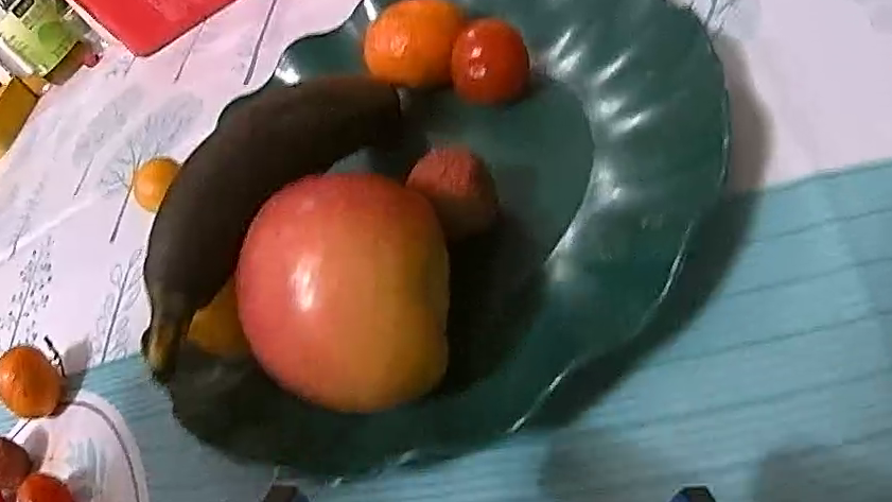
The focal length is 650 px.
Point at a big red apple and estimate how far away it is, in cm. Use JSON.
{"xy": [340, 263], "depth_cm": 15.2}
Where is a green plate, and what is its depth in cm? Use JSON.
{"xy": [606, 162], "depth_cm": 21.1}
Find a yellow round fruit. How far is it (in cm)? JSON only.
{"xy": [153, 177], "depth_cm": 30.1}
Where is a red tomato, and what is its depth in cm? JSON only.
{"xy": [488, 57], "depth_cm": 22.9}
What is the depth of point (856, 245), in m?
0.168
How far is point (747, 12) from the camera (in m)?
0.230
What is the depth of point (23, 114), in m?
0.605
